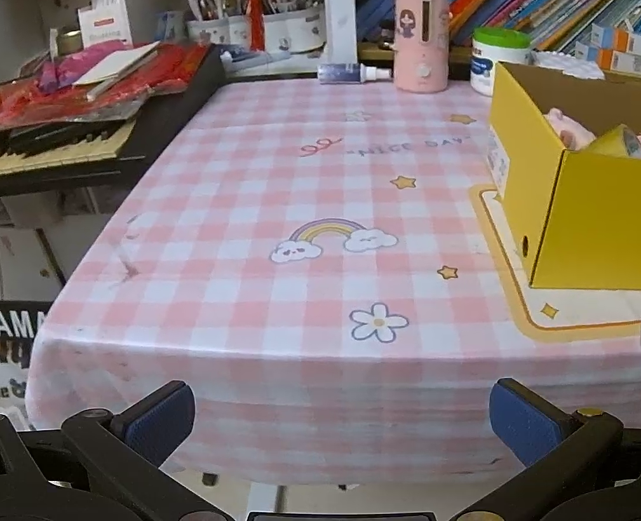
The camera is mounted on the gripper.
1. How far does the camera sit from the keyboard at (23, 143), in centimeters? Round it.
59 centimetres
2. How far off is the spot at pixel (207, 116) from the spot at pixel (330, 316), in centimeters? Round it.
46 centimetres
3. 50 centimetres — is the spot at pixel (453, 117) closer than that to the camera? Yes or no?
no
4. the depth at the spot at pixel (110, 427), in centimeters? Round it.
9 centimetres
